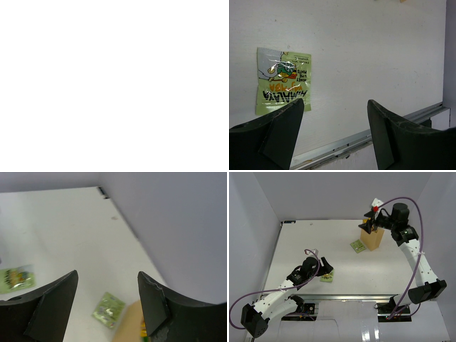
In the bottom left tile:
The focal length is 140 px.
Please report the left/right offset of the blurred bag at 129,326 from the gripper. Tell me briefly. From here, 0.055 metres right.
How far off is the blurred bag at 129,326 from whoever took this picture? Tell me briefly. Somewhere near 0.420 metres.
